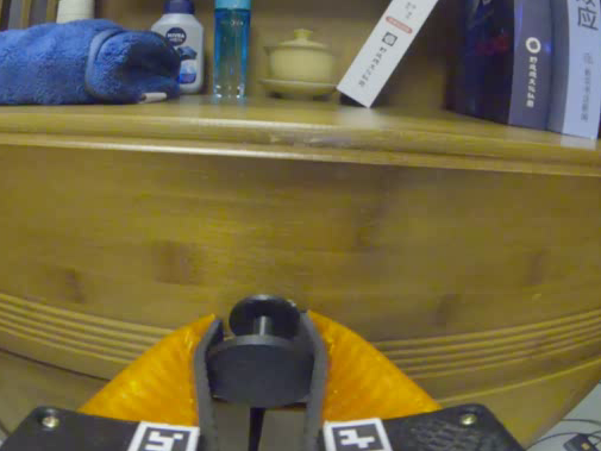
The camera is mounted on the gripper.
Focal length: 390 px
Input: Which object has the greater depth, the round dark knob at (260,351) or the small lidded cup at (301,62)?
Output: the small lidded cup
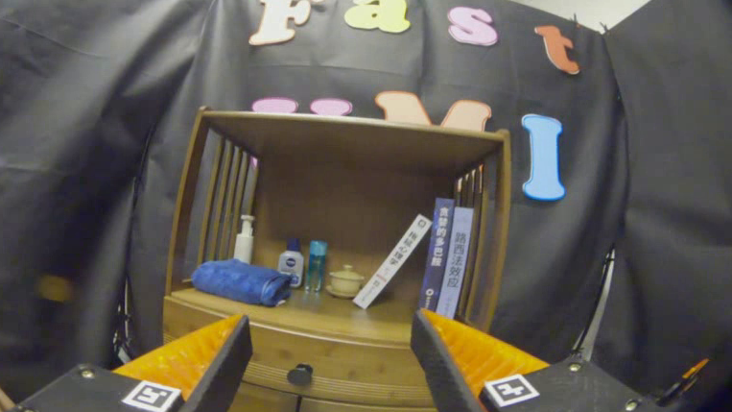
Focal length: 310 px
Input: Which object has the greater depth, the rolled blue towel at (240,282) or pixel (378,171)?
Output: pixel (378,171)
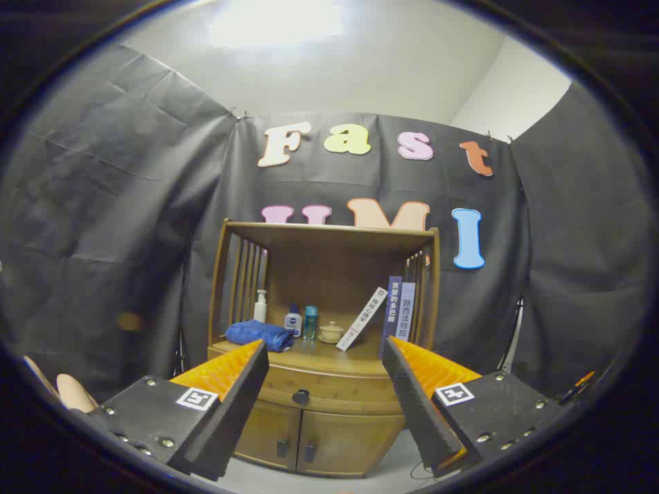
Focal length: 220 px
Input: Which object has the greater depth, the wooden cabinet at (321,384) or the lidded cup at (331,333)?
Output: the lidded cup
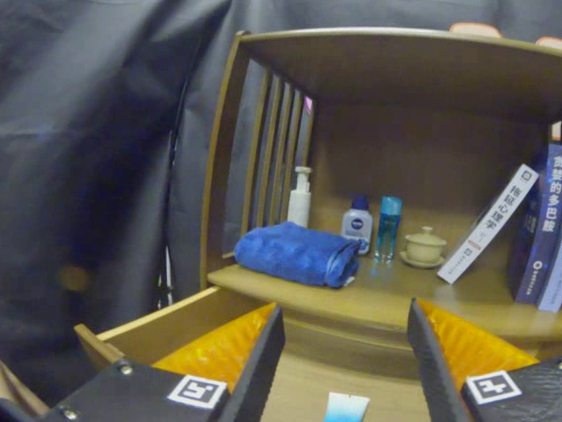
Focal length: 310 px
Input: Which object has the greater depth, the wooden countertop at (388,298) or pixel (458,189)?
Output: pixel (458,189)
